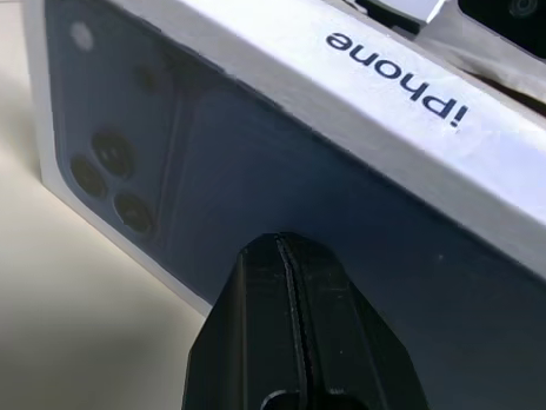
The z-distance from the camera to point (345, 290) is 3.1 inches.
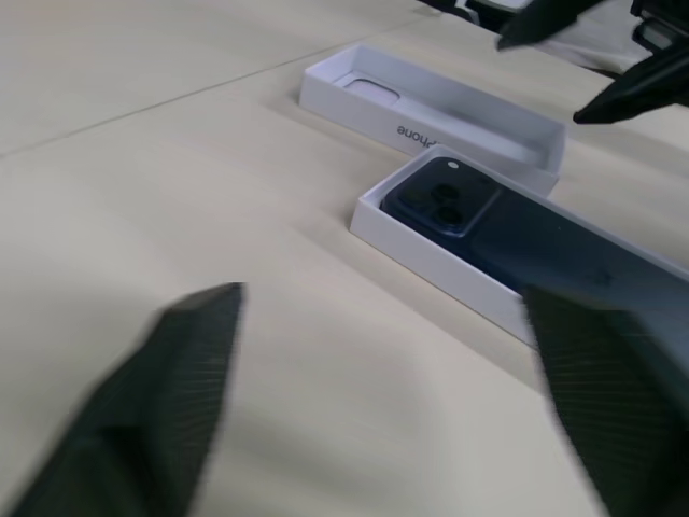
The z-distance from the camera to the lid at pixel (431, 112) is 13.0 inches.
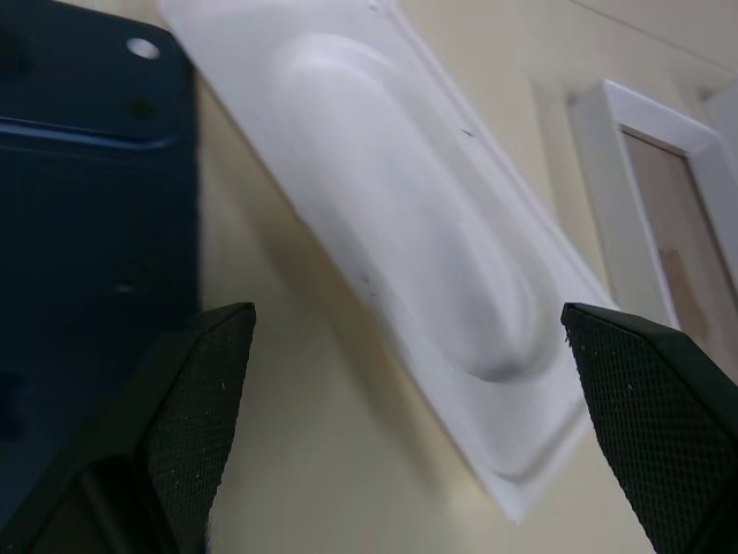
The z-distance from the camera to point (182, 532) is 2.5 inches.
